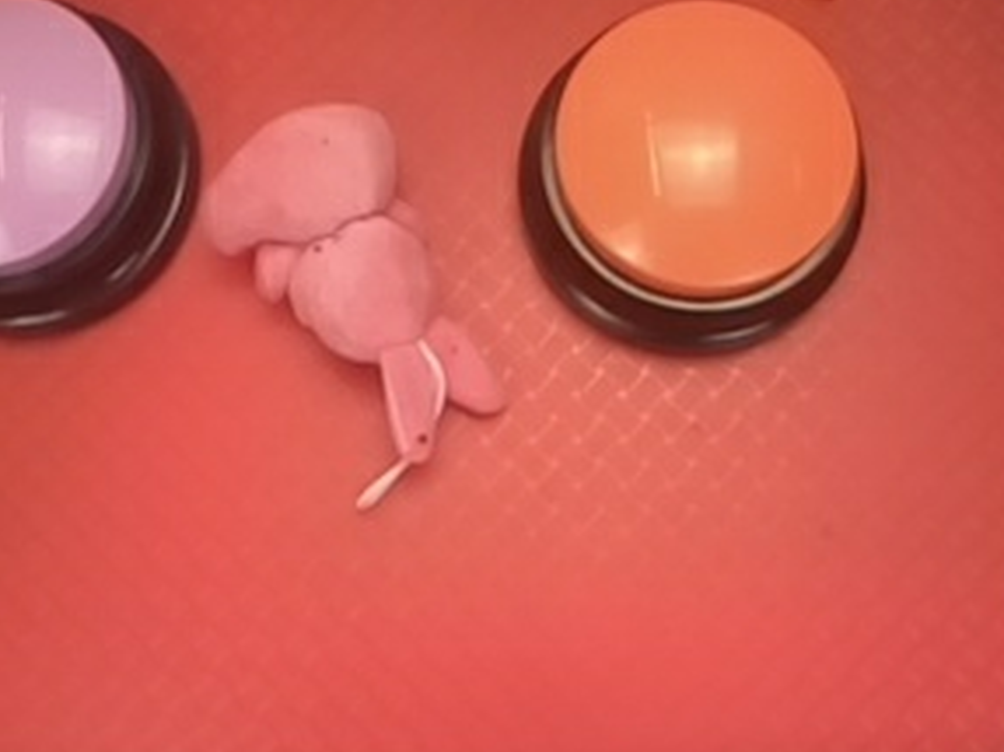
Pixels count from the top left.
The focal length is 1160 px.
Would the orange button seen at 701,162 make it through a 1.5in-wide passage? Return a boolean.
false

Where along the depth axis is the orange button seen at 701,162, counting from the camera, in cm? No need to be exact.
roughly 27cm

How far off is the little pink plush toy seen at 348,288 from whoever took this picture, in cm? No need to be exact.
roughly 26cm

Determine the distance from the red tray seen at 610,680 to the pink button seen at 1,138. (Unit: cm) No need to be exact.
roughly 19cm

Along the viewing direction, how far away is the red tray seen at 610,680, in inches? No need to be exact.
roughly 11in

